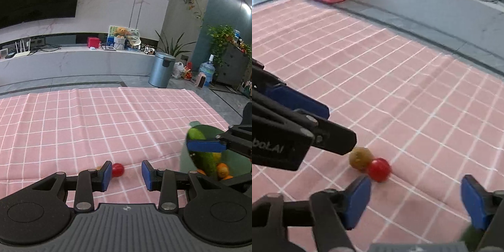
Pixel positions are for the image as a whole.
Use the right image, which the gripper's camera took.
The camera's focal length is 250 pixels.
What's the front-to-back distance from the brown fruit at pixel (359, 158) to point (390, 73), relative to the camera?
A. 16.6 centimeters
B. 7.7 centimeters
A. 16.6 centimeters
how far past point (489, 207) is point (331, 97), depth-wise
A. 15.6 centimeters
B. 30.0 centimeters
B. 30.0 centimeters
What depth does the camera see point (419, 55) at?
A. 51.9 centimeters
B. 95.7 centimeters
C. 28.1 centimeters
A. 51.9 centimeters
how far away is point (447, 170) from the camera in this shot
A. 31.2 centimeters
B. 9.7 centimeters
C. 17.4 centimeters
A. 31.2 centimeters
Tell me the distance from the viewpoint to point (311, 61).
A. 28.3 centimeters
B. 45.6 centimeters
B. 45.6 centimeters
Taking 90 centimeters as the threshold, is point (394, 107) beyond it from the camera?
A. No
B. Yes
A. No
